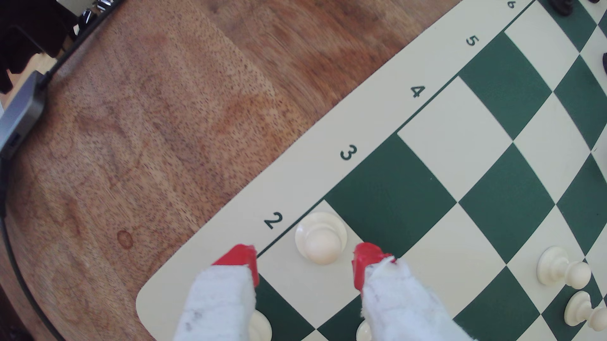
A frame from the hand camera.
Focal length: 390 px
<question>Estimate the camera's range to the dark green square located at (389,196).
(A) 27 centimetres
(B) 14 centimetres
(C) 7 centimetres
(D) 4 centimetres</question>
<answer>(B) 14 centimetres</answer>
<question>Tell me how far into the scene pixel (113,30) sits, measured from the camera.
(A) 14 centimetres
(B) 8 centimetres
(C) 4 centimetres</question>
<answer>(A) 14 centimetres</answer>
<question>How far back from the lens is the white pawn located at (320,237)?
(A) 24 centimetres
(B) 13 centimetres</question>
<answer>(B) 13 centimetres</answer>
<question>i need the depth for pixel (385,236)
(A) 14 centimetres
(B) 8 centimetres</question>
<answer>(A) 14 centimetres</answer>
